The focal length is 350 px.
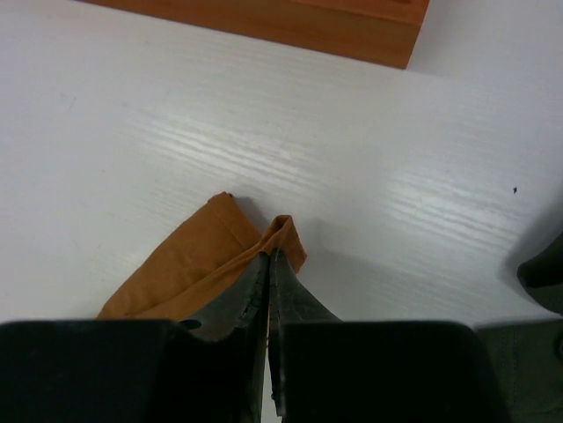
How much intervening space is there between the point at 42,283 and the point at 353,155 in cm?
21.5

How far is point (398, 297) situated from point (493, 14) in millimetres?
147

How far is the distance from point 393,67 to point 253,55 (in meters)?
0.076

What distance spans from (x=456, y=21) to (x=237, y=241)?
0.157 meters

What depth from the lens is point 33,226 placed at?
0.227m

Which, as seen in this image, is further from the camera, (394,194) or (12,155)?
(12,155)

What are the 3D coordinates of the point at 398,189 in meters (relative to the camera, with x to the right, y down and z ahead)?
(0.060, -0.012, 0.179)

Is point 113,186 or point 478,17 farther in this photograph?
point 113,186

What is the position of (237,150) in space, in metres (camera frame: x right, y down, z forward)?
(-0.025, -0.036, 0.196)

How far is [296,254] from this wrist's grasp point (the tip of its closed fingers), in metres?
0.026

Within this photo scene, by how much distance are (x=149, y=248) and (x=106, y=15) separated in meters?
0.144

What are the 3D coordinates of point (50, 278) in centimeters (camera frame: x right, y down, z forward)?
(-15.3, 4.2, 22.6)

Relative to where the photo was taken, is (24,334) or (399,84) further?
(399,84)

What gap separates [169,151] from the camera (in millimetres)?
205

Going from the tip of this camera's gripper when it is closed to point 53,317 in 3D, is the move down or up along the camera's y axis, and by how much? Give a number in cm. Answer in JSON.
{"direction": "down", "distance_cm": 4.9}

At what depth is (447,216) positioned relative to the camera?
0.174 m

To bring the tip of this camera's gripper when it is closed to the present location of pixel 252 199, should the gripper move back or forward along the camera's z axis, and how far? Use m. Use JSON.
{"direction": "forward", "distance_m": 0.046}

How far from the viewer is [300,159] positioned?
0.189 metres

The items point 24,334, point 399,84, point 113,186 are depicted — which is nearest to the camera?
point 24,334

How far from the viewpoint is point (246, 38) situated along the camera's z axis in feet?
0.632

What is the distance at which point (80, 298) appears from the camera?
22.2 cm

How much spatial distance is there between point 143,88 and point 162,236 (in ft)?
0.293

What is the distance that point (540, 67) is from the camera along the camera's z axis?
0.537 ft

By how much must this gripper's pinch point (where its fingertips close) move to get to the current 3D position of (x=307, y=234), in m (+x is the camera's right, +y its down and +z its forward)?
(0.018, -0.008, 0.040)

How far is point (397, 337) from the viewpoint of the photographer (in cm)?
3.3

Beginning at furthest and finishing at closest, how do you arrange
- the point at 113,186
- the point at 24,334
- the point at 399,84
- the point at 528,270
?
the point at 113,186 → the point at 399,84 → the point at 528,270 → the point at 24,334

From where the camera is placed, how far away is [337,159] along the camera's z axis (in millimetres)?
185
